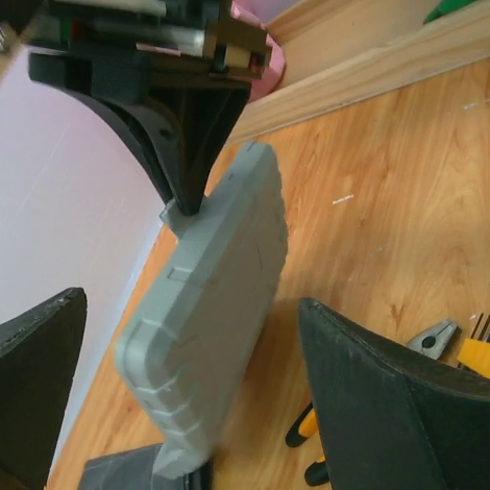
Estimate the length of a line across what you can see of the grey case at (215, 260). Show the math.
Physical size ≈ 18.9 cm
Endpoints: (157, 424), (258, 144)
Apparent size = √((258 - 157)² + (424 - 144)²) = 298 px
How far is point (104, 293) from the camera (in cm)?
74.1
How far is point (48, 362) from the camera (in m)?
0.11
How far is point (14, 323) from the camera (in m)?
0.11
